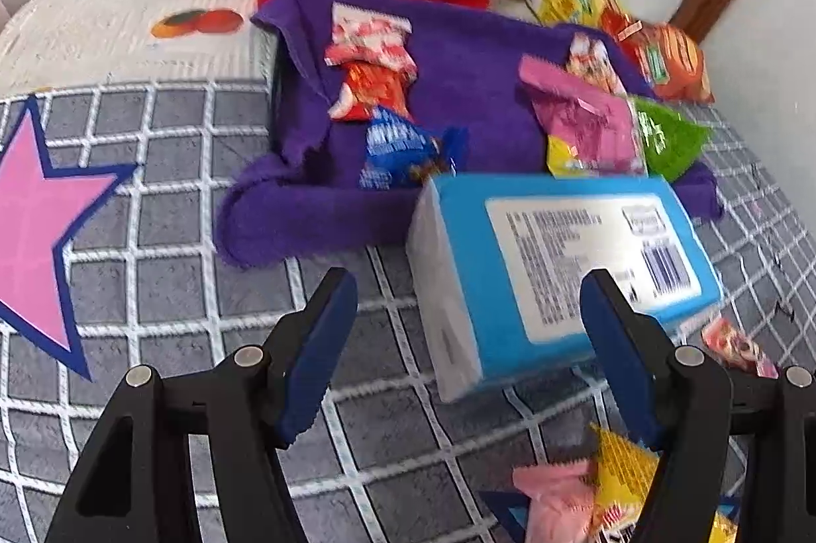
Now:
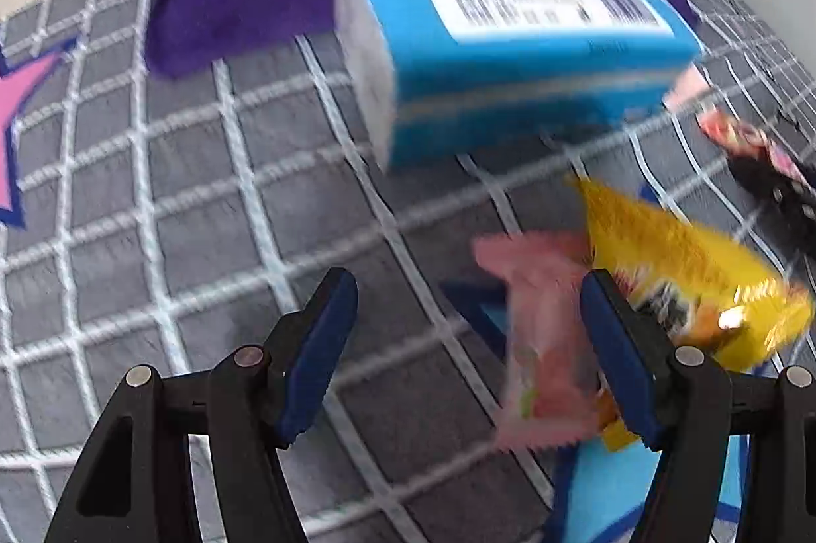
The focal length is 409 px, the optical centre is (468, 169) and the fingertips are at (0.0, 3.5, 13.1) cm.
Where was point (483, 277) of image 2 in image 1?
[514, 491]
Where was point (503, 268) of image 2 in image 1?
[532, 491]
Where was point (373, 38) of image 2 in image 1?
[457, 311]
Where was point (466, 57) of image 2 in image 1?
[535, 355]
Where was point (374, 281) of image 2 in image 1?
[431, 489]
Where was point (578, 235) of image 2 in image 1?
[590, 463]
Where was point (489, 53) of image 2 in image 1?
[553, 350]
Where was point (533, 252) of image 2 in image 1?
[555, 479]
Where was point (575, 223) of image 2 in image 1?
[588, 447]
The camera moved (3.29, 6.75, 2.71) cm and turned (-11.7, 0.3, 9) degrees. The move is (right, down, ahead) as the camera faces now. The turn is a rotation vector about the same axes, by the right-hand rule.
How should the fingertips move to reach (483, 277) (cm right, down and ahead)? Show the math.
In image 1: (514, 491)
Lens distortion: too large to triangulate
Depth ≈ 13.6 cm
Right of the camera = (x - centre x) · depth / focal length = (483 - 468) · 13.6 / 409 = 0.5 cm
Down from the camera = (y - centre y) · depth / focal length = (277 - 169) · 13.6 / 409 = 3.6 cm
From the fingertips = (right, down, depth) - fingertips = (0.5, 3.6, 13.6) - (0.0, 3.5, 13.1) = (0.5, 0.1, 0.5) cm
Between the fingers? yes
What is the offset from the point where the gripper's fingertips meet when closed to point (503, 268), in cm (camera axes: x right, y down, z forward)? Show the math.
In image 1: (532, 491)
Lens distortion: too large to triangulate
Depth ≈ 12.7 cm
Right of the camera = (x - centre x) · depth / focal length = (503 - 468) · 12.7 / 409 = 1.1 cm
Down from the camera = (y - centre y) · depth / focal length = (268 - 169) · 12.7 / 409 = 3.1 cm
From the fingertips = (right, down, depth) - fingertips = (1.1, 3.1, 12.7) - (0.0, 3.5, 13.1) = (1.1, -0.4, -0.4) cm
Between the fingers? yes
